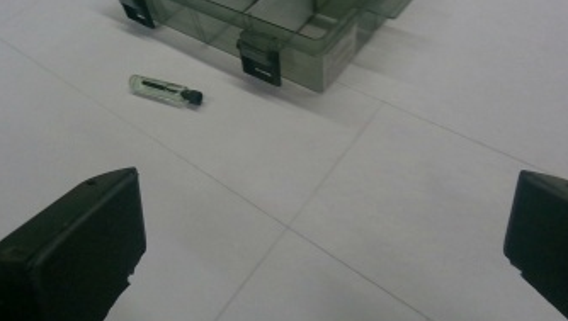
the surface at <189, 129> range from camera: 219 mm
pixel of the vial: <165, 89>
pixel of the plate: can't see any plate
